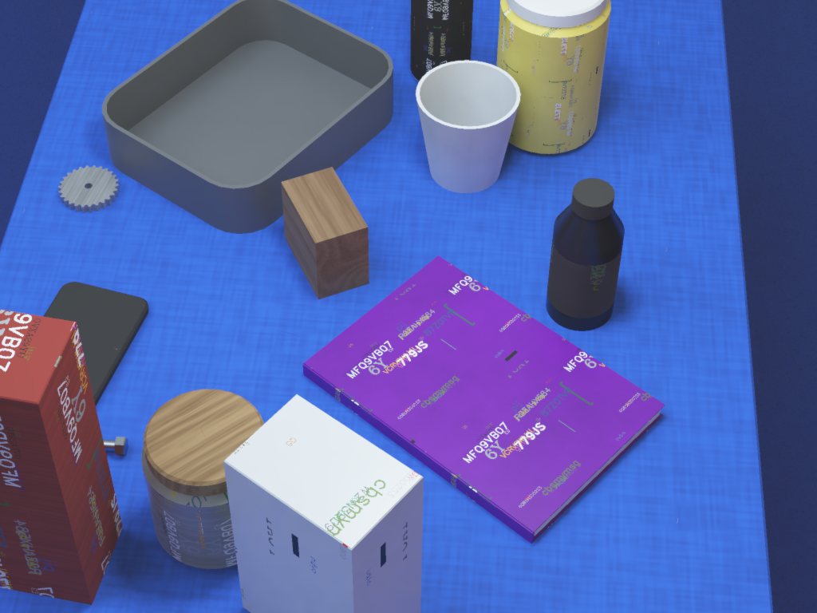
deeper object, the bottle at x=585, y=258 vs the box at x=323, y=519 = The bottle.
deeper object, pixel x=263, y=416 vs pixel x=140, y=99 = Pixel x=140, y=99.
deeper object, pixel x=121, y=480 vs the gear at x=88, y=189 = The gear at x=88, y=189.
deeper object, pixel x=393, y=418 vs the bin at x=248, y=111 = The bin at x=248, y=111.
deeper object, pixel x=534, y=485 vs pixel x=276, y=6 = Pixel x=276, y=6.
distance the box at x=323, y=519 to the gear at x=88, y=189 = 501 millimeters.
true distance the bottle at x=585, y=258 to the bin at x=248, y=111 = 370 millimeters.
